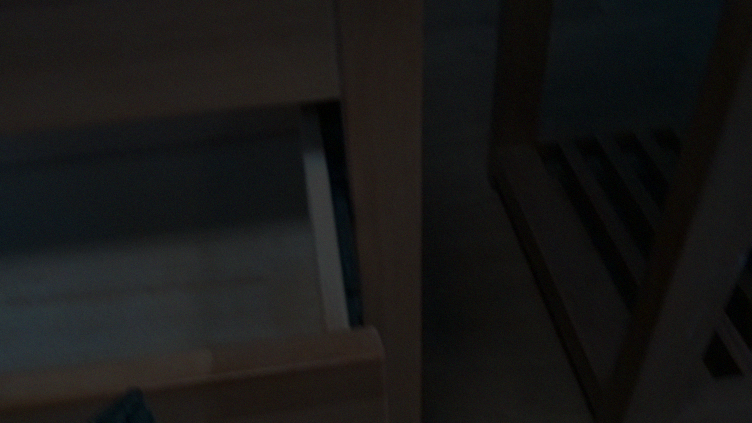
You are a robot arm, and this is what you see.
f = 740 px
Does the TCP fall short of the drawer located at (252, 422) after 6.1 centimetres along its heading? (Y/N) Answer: Y.
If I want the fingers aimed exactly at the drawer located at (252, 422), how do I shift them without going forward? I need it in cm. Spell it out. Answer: Five centimetres left, eleven centimetres down.
